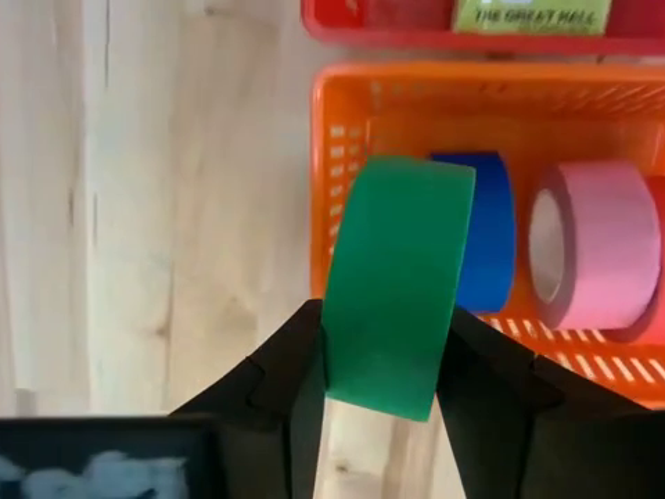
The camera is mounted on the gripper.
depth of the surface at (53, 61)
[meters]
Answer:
about 0.208 meters
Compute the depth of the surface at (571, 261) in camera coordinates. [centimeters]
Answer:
about 14.1 centimeters
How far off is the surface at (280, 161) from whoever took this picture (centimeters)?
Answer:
about 20.7 centimeters
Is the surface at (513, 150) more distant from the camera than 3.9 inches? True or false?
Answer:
true
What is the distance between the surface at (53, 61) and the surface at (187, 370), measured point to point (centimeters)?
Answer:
about 16.2 centimeters
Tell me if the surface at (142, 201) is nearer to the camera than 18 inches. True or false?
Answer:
true
